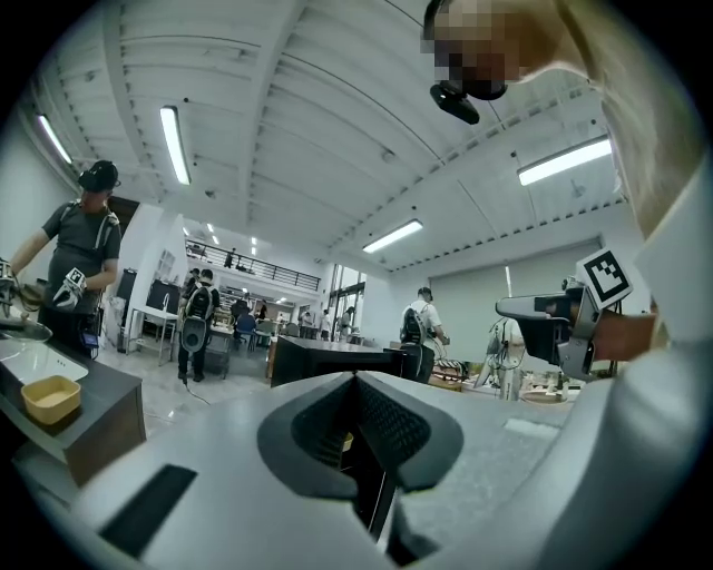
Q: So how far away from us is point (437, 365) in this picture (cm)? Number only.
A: 296.6
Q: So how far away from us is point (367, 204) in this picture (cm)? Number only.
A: 235.1
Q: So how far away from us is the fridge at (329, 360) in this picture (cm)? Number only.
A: 43.6
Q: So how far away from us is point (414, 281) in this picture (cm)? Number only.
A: 404.8
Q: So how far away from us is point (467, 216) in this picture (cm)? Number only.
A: 222.3
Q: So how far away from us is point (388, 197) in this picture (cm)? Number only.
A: 216.9
